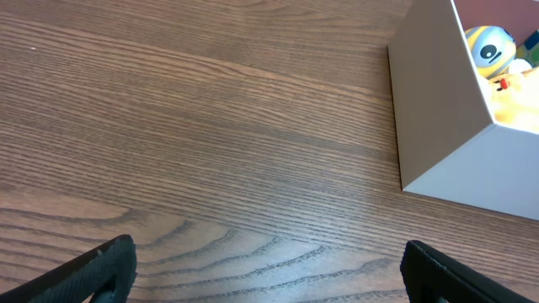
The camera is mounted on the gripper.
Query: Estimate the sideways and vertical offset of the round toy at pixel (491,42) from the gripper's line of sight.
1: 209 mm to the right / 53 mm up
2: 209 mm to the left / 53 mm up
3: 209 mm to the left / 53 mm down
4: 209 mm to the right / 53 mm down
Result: 1
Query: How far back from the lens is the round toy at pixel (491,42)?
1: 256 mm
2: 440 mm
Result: 1
